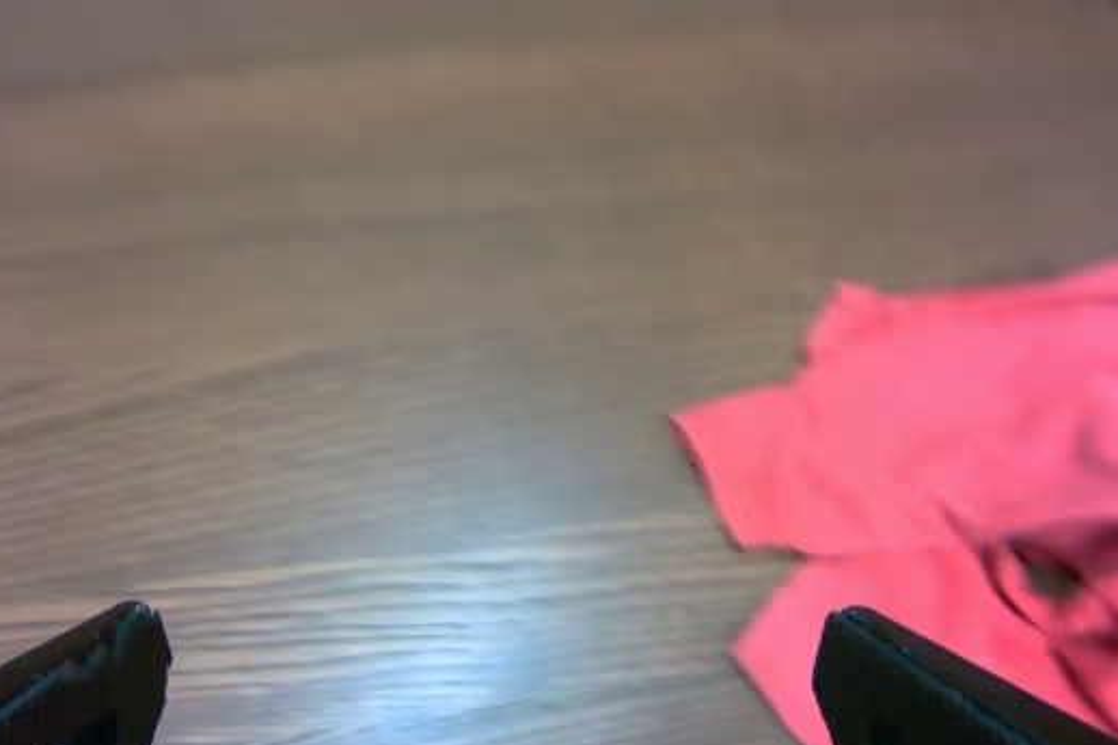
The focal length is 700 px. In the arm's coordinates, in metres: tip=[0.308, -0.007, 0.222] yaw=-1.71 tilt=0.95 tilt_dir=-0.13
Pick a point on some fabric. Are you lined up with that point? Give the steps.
Fabric: at (963, 454)
Going straight down, the gripper lands at: (493, 739)
Gap right in the image ≈ 0.238 m
Gap up in the image ≈ 0.131 m
Image right, in the arm's axes = (cos(yaw), sin(yaw)) = (cos(-1.71), sin(-1.71)) = (-0.139, -0.990)
Image up, in the arm's axes = (-sin(yaw), cos(yaw)) = (0.990, -0.139)
Move = gap right × image right + gap up × image up = 0.238 × (-0.139, -0.990) + 0.131 × (0.990, -0.139) = (0.097, -0.254) m
Target = tip + move = (0.308, -0.007) + (0.097, -0.254) = (0.405, -0.261) m
Distance to move = √(0.097² + (-0.254)²) = 0.272 m
Lined up (within 0.02 m)? 0.272 ≥ 0.02, so no
